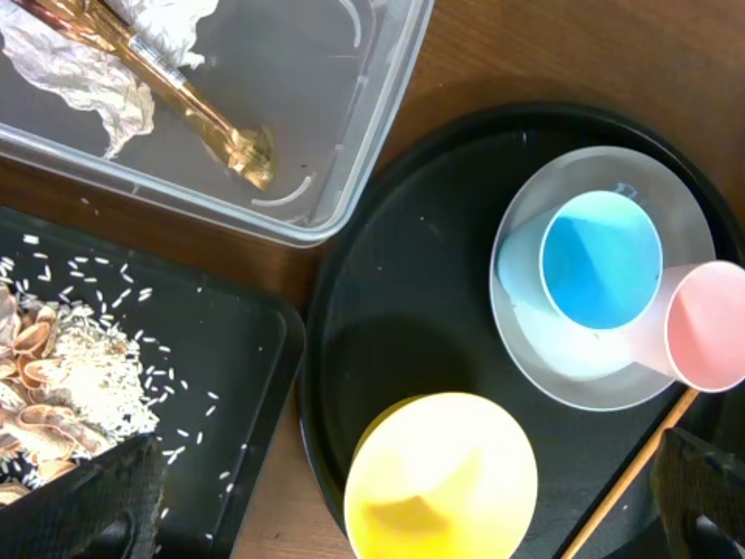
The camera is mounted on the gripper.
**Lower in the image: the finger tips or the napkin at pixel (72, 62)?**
the finger tips

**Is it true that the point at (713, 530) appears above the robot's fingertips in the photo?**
no

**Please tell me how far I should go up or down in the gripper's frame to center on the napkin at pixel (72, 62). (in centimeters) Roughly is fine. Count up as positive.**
6

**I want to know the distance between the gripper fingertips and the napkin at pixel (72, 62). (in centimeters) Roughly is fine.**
30

